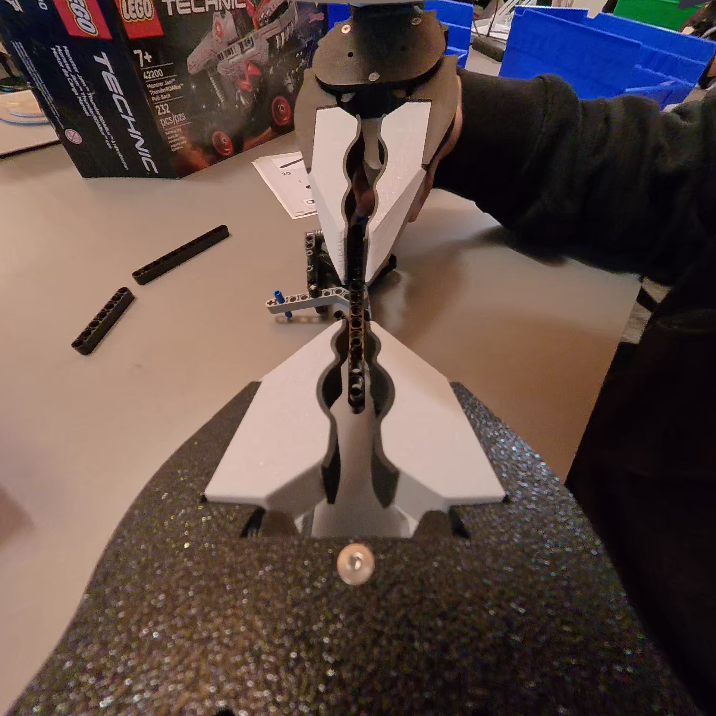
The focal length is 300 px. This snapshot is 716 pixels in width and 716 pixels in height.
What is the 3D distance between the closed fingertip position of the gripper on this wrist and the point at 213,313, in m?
0.126

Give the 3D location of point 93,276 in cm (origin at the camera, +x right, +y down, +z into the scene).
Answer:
(-20.3, -6.3, 23.1)

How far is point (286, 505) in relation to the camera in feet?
0.213

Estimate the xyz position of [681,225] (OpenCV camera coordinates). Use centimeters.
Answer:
(25.5, -10.4, 23.6)

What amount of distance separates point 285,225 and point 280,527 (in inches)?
11.13

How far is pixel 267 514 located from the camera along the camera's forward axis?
0.062 metres

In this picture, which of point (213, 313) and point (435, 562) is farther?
point (213, 313)

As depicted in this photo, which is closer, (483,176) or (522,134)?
(522,134)

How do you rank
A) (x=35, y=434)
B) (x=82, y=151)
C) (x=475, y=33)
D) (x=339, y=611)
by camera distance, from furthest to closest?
1. (x=475, y=33)
2. (x=82, y=151)
3. (x=35, y=434)
4. (x=339, y=611)

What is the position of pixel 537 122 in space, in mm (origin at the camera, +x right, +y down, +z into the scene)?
(135, -177, 226)

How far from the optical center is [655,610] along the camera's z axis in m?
0.138

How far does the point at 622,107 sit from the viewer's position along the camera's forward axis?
0.226 m

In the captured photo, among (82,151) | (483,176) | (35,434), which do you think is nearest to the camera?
(35,434)

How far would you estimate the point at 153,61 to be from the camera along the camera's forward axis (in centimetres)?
25.3

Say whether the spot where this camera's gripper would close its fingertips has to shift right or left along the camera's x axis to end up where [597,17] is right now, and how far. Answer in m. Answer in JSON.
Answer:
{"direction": "right", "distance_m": 0.496}

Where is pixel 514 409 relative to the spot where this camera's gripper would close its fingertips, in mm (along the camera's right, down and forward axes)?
(101, 48, 40)

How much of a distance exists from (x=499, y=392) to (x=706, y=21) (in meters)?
1.396

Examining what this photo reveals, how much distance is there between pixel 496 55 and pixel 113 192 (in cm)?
93.4

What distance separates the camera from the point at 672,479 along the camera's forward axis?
156 mm

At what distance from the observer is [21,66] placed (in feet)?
0.780

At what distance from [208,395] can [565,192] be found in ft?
1.014

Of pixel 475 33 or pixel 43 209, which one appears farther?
pixel 475 33

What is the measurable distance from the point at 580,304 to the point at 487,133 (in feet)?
0.516

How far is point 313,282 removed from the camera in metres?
0.199

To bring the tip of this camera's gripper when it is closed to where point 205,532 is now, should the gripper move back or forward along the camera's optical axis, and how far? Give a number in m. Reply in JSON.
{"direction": "back", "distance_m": 0.095}

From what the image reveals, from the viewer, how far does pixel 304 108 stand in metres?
0.173

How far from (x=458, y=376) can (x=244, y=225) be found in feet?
0.770
